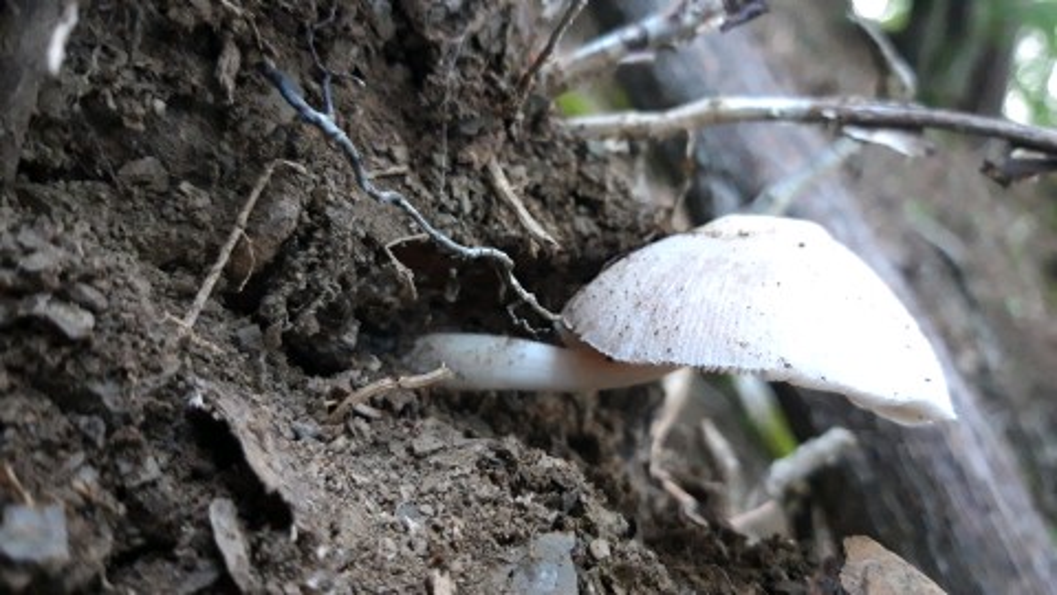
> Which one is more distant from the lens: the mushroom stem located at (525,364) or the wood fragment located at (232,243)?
mushroom stem
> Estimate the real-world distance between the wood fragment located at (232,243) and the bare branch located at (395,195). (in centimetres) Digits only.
2.4
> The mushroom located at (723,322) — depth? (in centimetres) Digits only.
23.7
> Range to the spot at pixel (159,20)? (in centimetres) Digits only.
21.9
